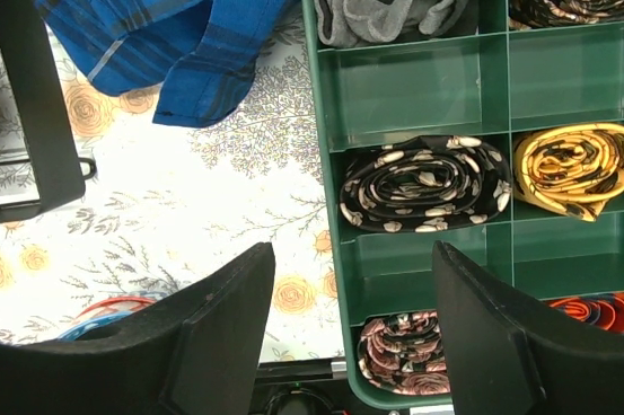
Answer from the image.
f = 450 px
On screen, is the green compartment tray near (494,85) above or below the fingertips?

Above.

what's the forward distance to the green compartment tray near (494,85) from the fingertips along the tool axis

Roughly 16.7 centimetres.

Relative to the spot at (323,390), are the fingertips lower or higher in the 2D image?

Higher.

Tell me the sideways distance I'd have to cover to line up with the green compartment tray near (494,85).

Right by 9.4 centimetres.

